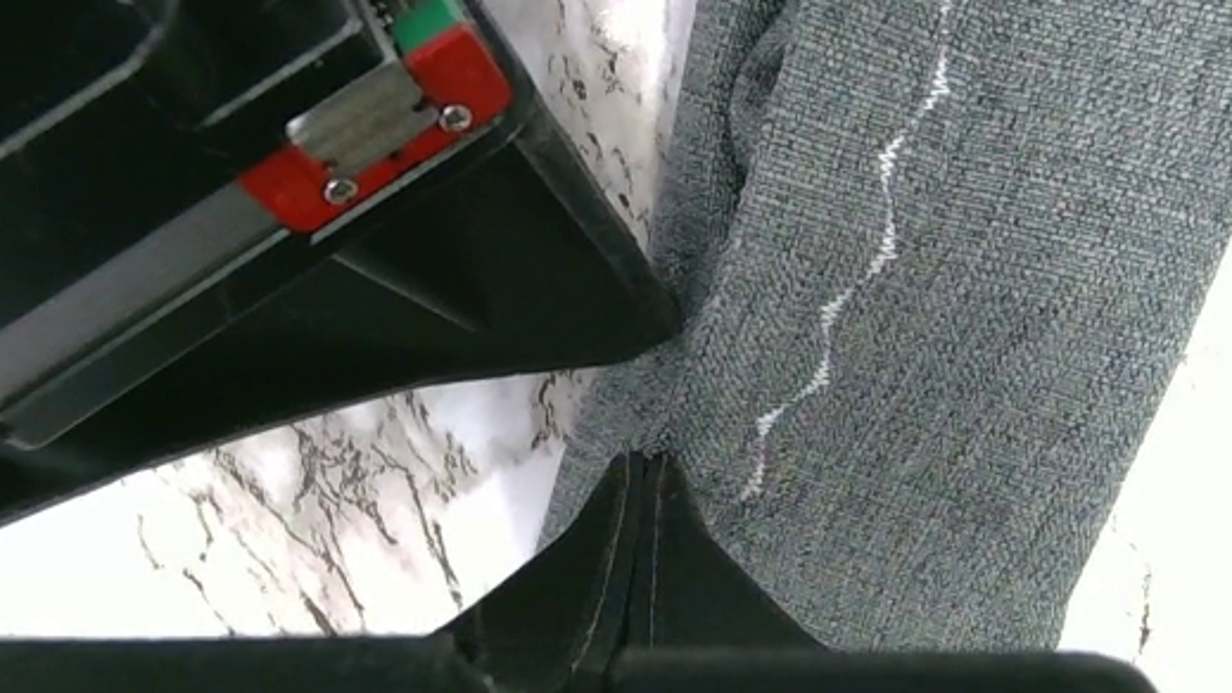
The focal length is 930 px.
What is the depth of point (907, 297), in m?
0.152
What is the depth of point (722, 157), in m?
0.151
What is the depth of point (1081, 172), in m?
0.148
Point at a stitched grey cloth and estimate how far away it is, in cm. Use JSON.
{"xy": [1010, 20], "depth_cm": 14.2}
